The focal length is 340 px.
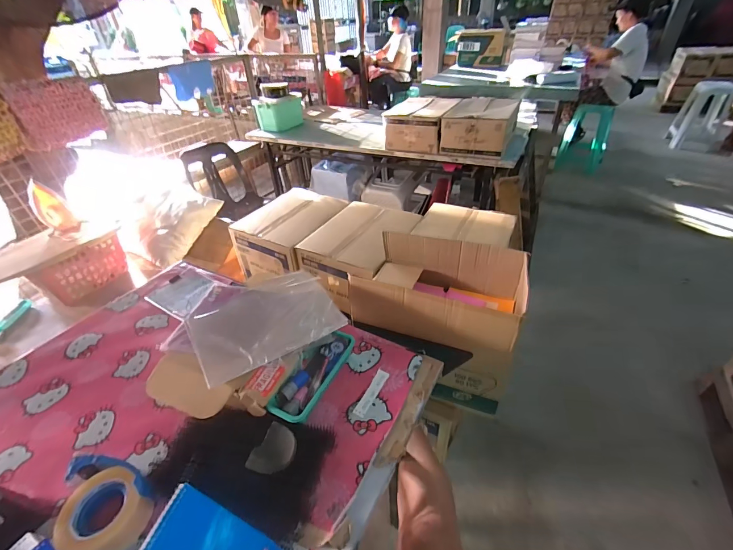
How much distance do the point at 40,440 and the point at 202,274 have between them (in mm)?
502

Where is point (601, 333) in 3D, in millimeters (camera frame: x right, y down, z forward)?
(1058, 262, 1541)

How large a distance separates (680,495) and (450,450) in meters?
0.75

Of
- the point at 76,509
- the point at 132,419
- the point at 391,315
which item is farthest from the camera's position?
the point at 391,315

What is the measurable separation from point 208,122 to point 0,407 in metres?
1.78

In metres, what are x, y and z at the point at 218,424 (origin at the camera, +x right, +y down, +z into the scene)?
(-0.264, 0.266, 0.610)

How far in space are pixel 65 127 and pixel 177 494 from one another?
1.75 metres

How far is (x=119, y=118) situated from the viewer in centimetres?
165.9

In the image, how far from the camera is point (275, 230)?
4.210 feet

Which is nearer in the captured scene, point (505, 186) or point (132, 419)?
point (132, 419)

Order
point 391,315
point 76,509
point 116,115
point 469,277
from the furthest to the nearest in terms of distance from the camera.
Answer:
point 116,115
point 469,277
point 391,315
point 76,509

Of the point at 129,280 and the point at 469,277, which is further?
the point at 129,280

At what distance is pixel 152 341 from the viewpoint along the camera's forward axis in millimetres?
854

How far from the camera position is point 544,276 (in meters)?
2.28

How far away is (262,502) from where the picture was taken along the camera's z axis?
21.34 inches

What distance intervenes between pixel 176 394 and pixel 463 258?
0.79m

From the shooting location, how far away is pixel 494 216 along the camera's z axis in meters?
1.25

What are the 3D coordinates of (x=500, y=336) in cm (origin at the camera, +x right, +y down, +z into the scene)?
(30.9, 14.0, 78.6)

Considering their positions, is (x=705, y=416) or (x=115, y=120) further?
(x=115, y=120)

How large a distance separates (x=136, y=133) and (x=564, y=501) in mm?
2482

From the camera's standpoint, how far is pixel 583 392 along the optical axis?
1.59m

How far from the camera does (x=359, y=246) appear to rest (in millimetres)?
1208

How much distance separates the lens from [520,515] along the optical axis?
1.07 metres
